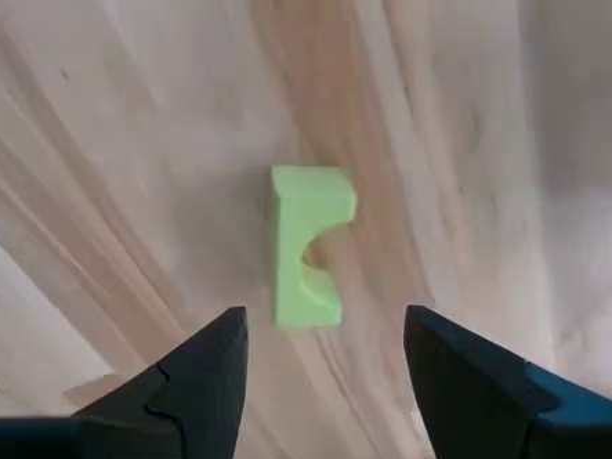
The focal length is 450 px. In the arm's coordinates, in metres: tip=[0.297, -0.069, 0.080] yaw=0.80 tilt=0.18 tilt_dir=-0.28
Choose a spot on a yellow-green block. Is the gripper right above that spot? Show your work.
Yellow-green block: pixel (315, 198)
Going straight down, the gripper lands at: (304, 219)
Offset right in the picture ≈ 0.004 m
Offset up in the picture ≈ 0.007 m
Picture right, in the arm's axes = (cos(yaw), sin(yaw)) = (cos(0.80), sin(0.80)) = (0.697, 0.717)
Picture up, in the arm's axes = (-sin(yaw), cos(yaw)) = (-0.717, 0.697)
Move = offset right × picture right + offset up × picture up = 0.004 × (0.697, 0.717) + 0.007 × (-0.717, 0.697) = (-0.002, 0.008) m
Target = tip + move = (0.297, -0.069) + (-0.002, 0.008) = (0.295, -0.061) m
Length of the move = √((-0.002)² + 0.008²) = 0.008 m
Lined up (within 0.02 m)? 0.008 < 0.02, so yes
